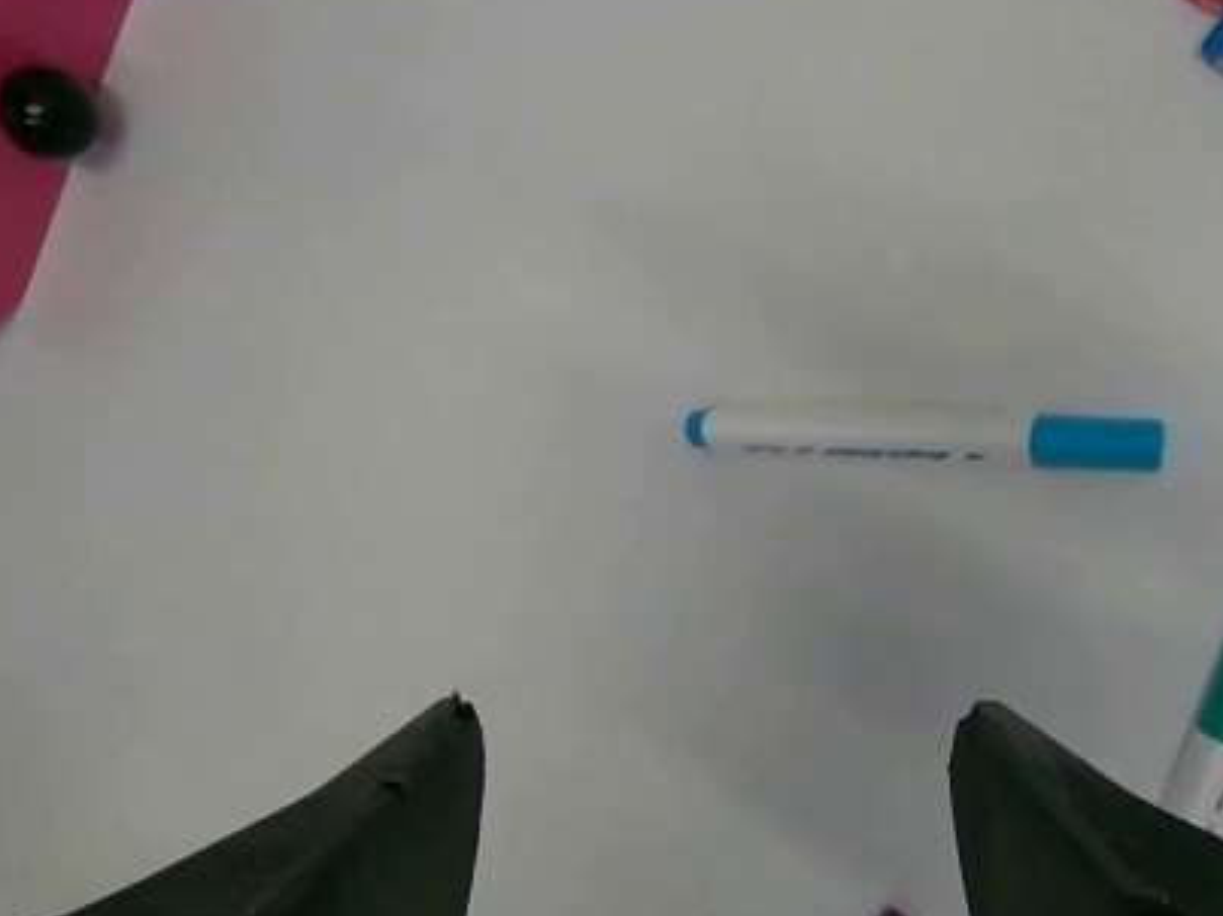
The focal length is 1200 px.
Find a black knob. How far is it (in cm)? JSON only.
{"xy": [44, 107], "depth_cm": 38.6}
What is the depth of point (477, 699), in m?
0.360
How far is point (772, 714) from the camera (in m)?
0.322
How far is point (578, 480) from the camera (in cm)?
34.4
